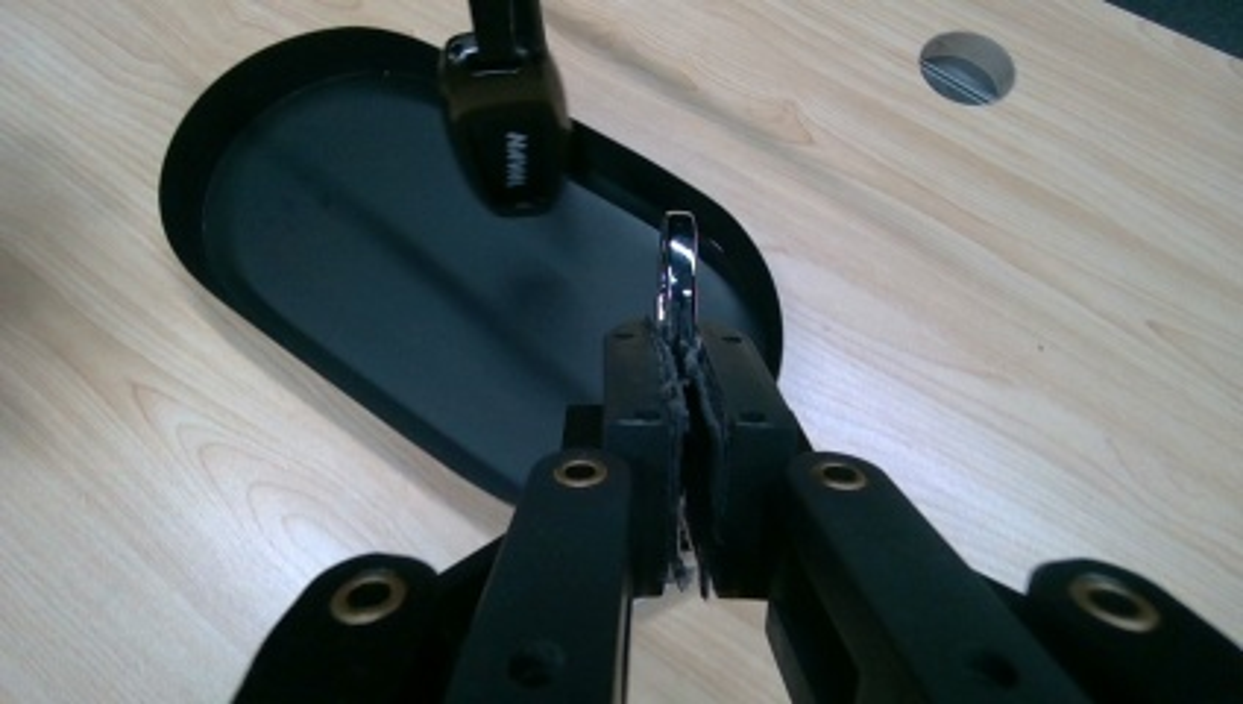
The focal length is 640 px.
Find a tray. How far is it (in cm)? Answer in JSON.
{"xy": [189, 139], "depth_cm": 29.6}
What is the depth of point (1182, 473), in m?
0.263
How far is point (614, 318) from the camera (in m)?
0.286
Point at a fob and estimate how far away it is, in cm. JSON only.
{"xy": [505, 139], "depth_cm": 21.2}
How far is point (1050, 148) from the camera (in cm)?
31.9
